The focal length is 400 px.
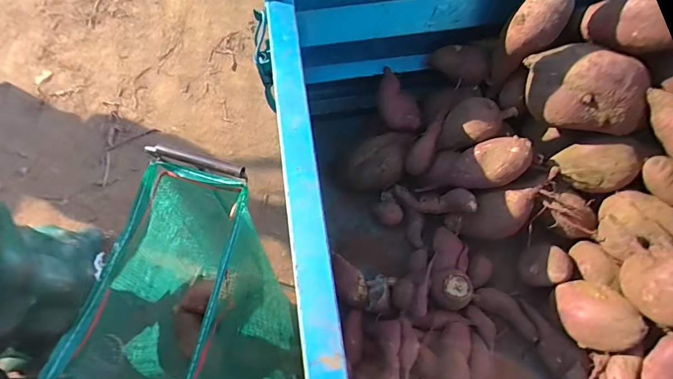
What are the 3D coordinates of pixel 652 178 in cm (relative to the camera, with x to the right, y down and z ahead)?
(47.3, -1.6, 60.0)

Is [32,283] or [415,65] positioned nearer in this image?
[415,65]

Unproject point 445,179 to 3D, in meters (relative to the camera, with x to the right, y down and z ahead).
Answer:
(0.180, -0.016, 0.664)

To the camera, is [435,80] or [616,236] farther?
[435,80]

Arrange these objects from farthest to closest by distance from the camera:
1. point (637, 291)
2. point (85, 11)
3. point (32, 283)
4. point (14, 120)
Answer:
point (85, 11) → point (14, 120) → point (32, 283) → point (637, 291)

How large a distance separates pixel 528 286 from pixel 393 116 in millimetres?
355

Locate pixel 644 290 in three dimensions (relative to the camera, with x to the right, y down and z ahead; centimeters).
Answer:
(39.0, 12.7, 50.8)

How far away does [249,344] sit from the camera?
3.535ft

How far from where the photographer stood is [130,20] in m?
1.757

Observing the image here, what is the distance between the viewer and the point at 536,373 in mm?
593

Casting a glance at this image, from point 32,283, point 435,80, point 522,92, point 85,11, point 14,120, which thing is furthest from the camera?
point 85,11

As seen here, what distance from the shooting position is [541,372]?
1.931ft

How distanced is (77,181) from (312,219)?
1.315 m

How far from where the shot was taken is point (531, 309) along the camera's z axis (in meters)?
0.647

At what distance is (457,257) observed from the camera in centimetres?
64.5

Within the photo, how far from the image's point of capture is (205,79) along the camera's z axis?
1.609 meters

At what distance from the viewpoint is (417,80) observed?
32.09 inches

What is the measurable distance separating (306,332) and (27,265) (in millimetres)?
899

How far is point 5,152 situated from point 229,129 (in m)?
0.802

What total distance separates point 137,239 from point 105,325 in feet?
2.204

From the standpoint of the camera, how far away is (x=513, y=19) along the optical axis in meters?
0.601

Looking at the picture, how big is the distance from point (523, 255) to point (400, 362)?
10.33 inches

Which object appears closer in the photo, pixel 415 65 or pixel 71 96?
pixel 415 65
